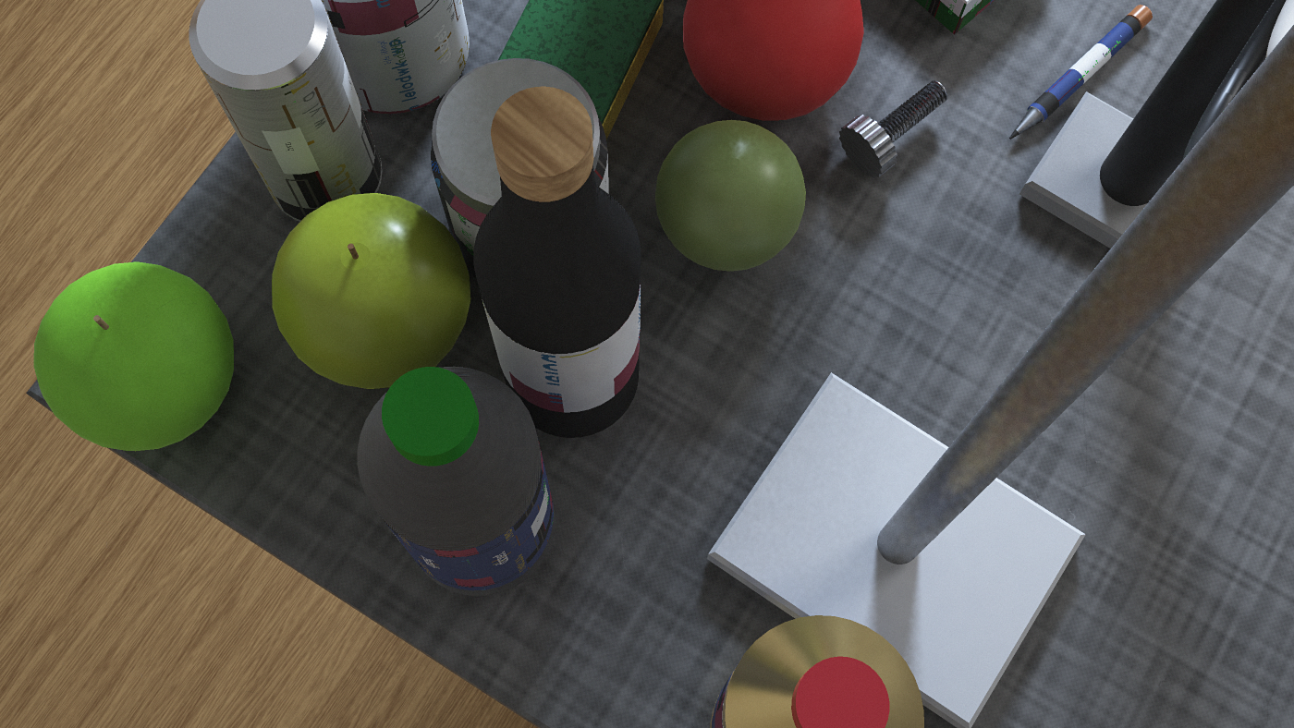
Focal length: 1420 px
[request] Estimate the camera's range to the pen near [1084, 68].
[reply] approximately 67.9 cm
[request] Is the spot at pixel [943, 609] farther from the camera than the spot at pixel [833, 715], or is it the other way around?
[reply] the spot at pixel [943, 609]
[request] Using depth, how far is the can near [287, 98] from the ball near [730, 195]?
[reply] approximately 18.4 cm
